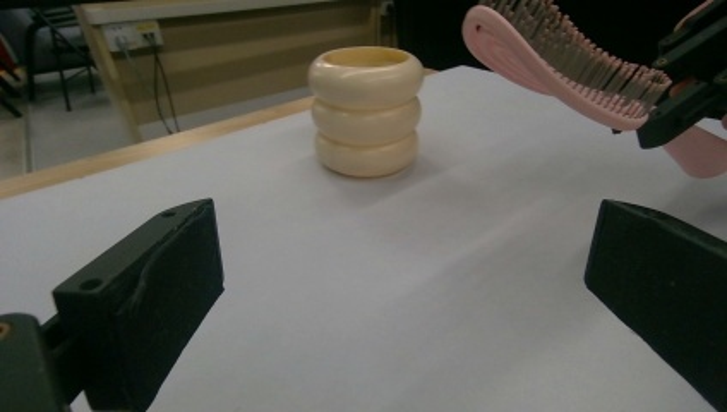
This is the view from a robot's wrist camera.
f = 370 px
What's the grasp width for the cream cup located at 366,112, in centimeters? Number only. 9.7
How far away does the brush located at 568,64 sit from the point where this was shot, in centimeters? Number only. 19.3
